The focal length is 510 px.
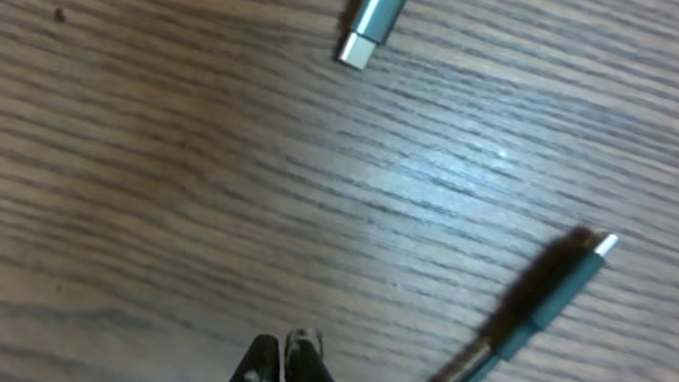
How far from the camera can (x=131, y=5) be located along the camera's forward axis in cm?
12.5

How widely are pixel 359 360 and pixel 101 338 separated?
0.229 feet

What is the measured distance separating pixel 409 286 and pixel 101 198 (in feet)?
0.278

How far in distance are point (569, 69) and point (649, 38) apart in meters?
0.022

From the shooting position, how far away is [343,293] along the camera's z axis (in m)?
0.137

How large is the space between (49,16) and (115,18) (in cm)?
1.7

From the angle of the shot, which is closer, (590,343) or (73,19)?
(73,19)

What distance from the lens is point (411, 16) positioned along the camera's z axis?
0.435ft

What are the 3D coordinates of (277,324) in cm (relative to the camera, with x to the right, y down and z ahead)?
(-1.7, 3.6, 13.6)

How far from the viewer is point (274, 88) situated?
0.429 ft

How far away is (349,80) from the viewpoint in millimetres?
132

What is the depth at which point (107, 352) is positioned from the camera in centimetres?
13.2

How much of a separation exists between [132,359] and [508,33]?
0.430ft

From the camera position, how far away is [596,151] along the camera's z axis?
140 millimetres

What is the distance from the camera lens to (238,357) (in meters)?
0.136

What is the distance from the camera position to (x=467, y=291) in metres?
0.140

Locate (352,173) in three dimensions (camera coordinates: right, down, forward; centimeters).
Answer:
(0.3, -0.5, 13.4)

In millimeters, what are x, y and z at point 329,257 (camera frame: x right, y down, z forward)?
(-3, 17, 136)

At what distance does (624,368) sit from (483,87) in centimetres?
8.5
